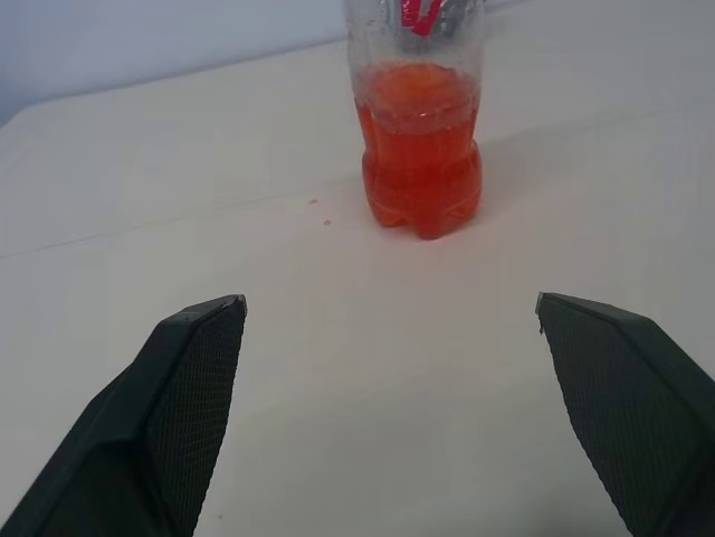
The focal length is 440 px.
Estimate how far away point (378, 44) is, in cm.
18.5
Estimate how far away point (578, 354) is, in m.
0.09
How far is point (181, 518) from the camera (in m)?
0.07
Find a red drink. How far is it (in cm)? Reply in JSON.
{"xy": [418, 109], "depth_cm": 19.0}
